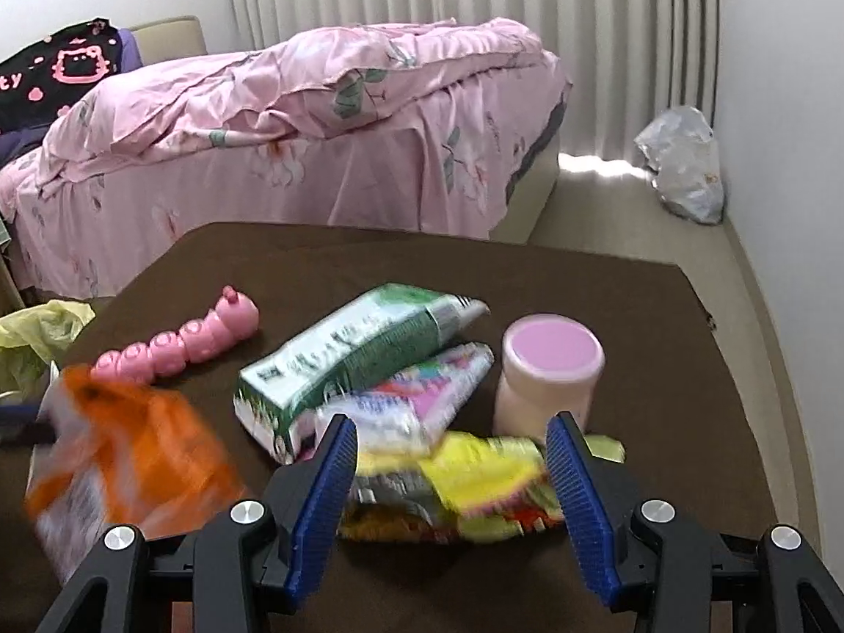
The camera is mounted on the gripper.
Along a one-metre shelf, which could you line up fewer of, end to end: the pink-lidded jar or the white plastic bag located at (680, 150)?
the white plastic bag

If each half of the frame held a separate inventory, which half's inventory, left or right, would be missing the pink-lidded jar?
left

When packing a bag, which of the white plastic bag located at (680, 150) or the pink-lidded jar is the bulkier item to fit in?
the white plastic bag

